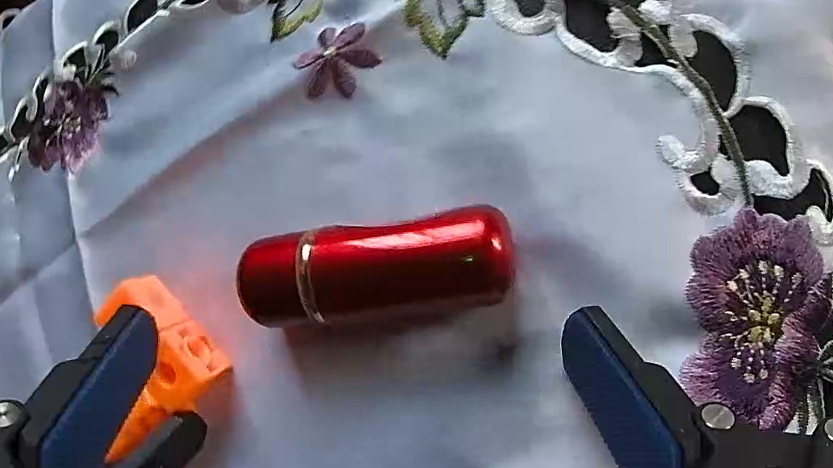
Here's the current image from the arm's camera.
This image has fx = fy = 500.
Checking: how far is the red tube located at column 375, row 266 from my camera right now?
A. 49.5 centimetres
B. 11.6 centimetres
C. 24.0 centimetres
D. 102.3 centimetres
B

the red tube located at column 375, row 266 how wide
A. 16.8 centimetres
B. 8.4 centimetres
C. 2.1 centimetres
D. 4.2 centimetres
C

